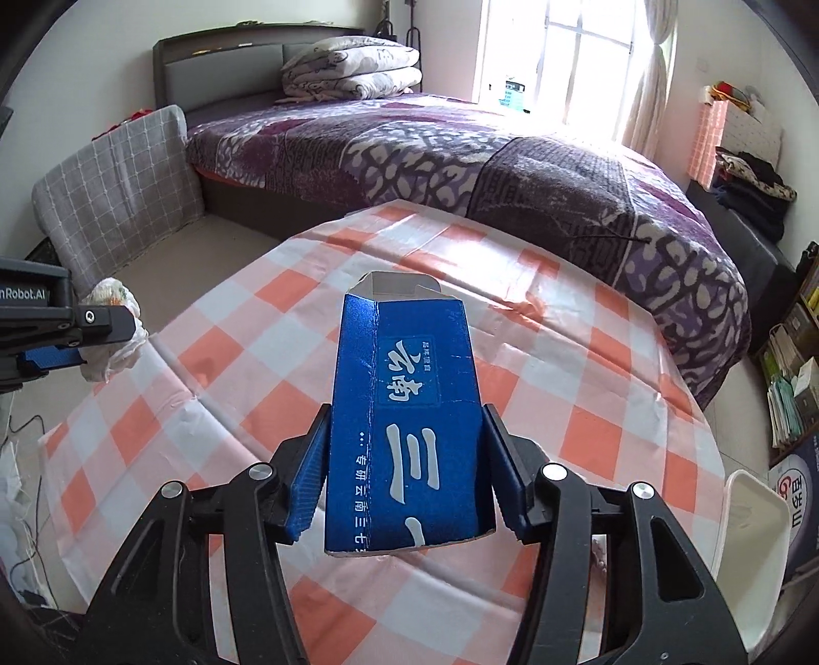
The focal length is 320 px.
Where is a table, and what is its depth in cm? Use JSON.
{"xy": [589, 358], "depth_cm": 27.5}
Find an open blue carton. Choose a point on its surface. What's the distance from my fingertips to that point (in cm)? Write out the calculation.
Where the fingertips would meet: pixel (412, 421), depth ~ 12.9 cm
Open blue carton: pixel (410, 415), depth ~ 10.6 cm
Ahead = object depth - fingertip depth = 10.6 - 12.9 = -2.3 cm
Right of the fingertips ~ -0.1 cm
Down from the fingertips ~ -0.9 cm
Straight-line distance = sqrt(ahead**2 + right**2 + down**2) = sqrt((-2.3)**2 + (-0.1)**2 + (-0.9)**2) = 2.5 cm
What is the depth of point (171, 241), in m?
0.900
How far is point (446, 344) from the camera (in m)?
0.124
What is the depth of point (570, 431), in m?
0.228
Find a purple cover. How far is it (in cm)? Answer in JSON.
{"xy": [512, 164], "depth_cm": 44.6}
